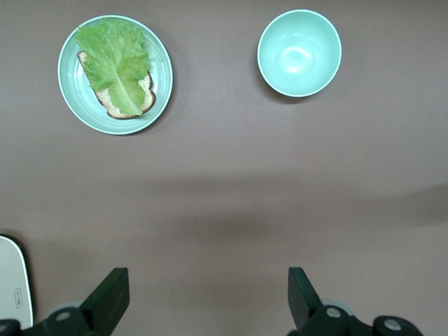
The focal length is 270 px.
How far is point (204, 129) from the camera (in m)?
0.506
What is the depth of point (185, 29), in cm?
47.8
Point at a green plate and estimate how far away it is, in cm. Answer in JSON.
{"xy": [70, 105], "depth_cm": 47.5}
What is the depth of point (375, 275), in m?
0.551
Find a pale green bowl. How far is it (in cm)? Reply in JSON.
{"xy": [299, 53], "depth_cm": 47.2}
